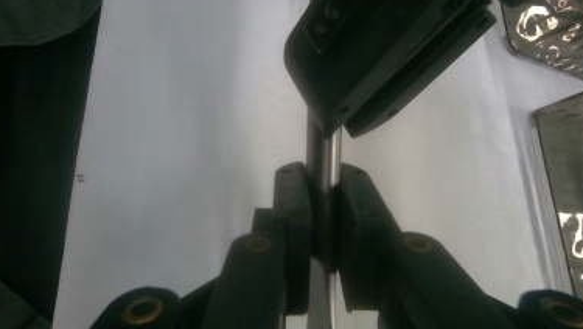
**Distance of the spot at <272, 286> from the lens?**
5.7cm.

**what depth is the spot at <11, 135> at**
15.2cm.

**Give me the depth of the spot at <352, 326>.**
14.1cm.

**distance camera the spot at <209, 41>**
15.1cm.

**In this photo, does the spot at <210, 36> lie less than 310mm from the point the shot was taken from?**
Yep.

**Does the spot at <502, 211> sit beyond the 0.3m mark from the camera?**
Nope.

